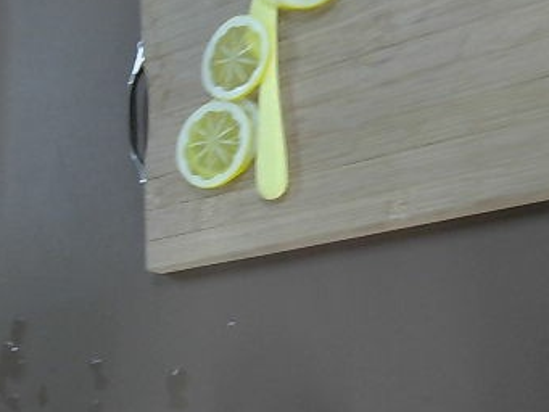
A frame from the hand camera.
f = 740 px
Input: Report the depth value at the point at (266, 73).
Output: 19 inches or so.
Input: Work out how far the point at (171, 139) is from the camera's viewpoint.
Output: Looks like 21 inches.
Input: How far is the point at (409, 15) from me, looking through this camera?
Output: Estimated at 18 inches.
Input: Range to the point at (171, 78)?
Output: Depth: 21 inches.
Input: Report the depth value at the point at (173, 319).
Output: Its depth is about 20 inches.
